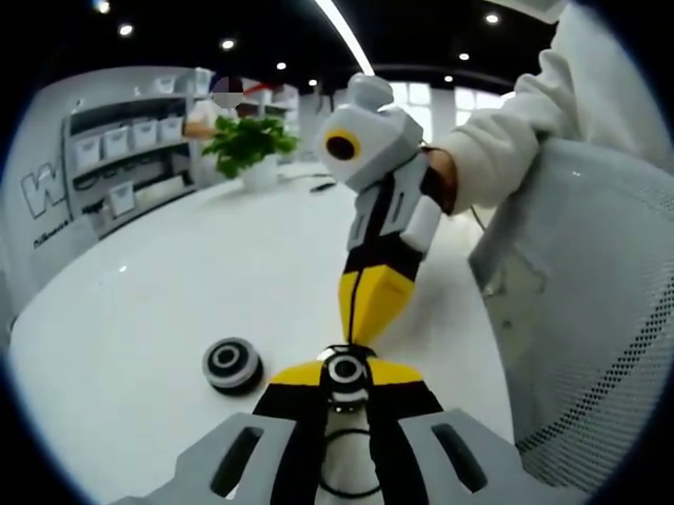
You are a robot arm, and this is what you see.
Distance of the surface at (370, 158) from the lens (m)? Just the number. 0.16
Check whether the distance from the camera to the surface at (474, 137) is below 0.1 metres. no
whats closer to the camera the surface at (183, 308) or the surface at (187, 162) surface at (183, 308)
